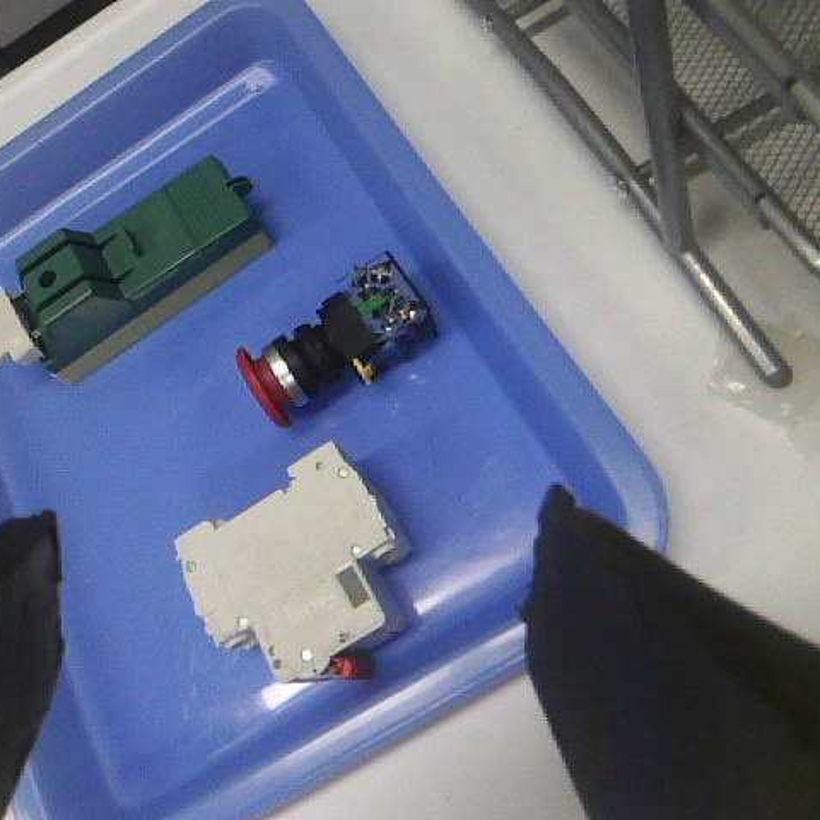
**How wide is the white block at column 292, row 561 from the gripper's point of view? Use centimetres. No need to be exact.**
roughly 8 centimetres

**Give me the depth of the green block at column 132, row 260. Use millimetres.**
roughly 375 millimetres

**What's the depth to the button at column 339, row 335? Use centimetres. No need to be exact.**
roughly 32 centimetres

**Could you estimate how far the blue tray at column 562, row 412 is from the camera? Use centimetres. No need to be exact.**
roughly 29 centimetres

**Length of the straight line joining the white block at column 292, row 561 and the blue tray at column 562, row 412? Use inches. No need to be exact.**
roughly 4 inches

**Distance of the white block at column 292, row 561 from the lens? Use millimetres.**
roughly 297 millimetres

